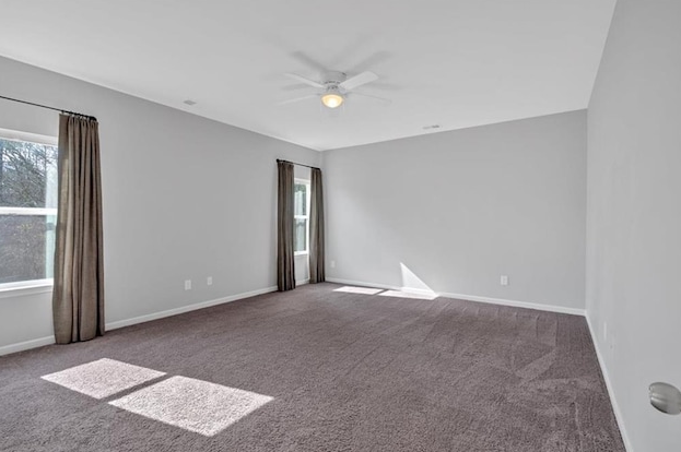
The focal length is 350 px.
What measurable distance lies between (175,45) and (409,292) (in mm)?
4749

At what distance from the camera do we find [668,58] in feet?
4.20

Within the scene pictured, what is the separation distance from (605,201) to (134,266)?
15.5 ft

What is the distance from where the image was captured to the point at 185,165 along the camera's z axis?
464 cm

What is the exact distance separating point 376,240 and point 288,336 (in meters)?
3.10

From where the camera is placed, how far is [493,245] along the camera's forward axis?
5217 millimetres

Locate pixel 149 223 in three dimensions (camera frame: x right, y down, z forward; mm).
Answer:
(-2310, -32, 4243)

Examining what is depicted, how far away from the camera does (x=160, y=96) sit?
4120 mm

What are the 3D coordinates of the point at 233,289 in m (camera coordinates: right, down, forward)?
(-1.62, 0.97, 5.32)

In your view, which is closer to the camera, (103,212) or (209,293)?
(103,212)

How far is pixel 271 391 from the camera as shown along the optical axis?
2496 mm

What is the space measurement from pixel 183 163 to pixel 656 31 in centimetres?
461

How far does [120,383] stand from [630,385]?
3.24 metres

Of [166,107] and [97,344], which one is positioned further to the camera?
[166,107]

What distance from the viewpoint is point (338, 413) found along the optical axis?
2224 mm

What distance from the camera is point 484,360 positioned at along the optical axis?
3.08 meters

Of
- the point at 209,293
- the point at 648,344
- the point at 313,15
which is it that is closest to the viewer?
the point at 648,344

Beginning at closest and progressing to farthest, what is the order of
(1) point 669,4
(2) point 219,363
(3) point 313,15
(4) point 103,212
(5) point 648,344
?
(1) point 669,4 → (5) point 648,344 → (3) point 313,15 → (2) point 219,363 → (4) point 103,212

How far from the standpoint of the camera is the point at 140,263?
416cm

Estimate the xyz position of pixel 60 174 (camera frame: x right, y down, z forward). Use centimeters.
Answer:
(-273, -51, 343)

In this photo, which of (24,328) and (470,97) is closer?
(24,328)

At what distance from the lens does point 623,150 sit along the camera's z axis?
6.84ft

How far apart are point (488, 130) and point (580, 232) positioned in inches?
73.8
